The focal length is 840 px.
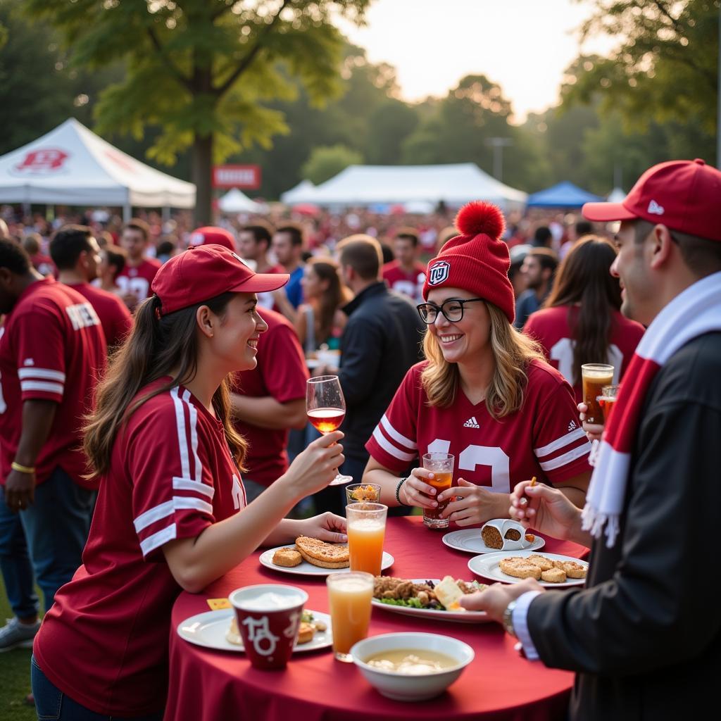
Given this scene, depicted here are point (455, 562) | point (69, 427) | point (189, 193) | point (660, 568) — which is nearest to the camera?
point (660, 568)

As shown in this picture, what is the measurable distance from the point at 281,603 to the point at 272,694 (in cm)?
23

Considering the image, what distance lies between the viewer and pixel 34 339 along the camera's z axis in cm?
473

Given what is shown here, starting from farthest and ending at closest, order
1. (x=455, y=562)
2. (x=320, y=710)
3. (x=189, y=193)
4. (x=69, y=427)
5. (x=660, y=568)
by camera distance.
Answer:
1. (x=189, y=193)
2. (x=69, y=427)
3. (x=455, y=562)
4. (x=320, y=710)
5. (x=660, y=568)

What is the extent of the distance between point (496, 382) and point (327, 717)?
1832 mm

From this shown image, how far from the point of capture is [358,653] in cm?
206

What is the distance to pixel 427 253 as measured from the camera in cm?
3073

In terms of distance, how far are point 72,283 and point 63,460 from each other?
1.54m

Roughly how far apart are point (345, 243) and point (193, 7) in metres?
13.6

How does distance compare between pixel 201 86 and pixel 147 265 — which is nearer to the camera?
pixel 147 265

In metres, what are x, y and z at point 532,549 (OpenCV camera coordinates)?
(0.62, 0.68, 3.02)

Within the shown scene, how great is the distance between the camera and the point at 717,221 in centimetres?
180

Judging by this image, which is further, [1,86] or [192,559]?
[1,86]

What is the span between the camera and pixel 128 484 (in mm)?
2635

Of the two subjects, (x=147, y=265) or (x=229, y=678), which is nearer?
(x=229, y=678)

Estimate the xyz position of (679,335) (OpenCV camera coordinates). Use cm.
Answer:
(66, -5, 175)

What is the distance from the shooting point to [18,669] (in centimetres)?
512

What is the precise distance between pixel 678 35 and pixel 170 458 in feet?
71.9

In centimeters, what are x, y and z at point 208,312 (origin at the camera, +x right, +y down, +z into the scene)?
(-51, -16, 283)

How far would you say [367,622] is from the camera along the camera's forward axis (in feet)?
7.19

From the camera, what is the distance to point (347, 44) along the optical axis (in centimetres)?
2352

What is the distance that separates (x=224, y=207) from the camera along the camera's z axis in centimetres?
4794

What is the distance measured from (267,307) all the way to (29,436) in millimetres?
4166
